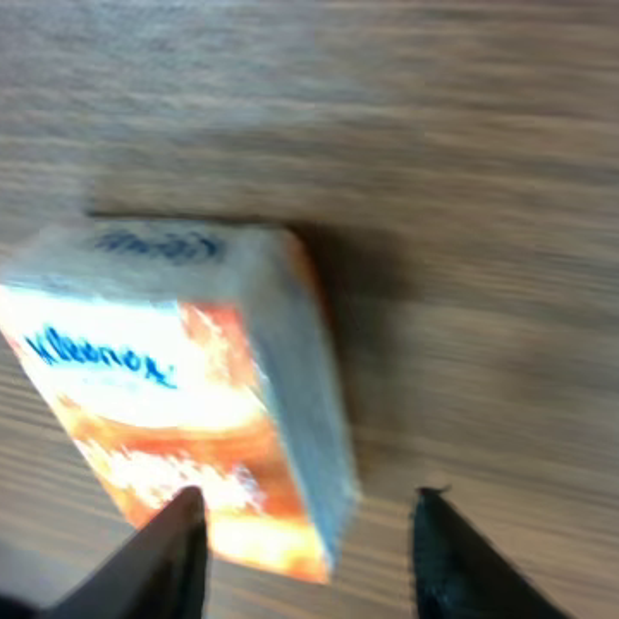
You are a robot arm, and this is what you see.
length the orange Kleenex tissue pack please
I need it in metres.
Answer:
~0.082 meters
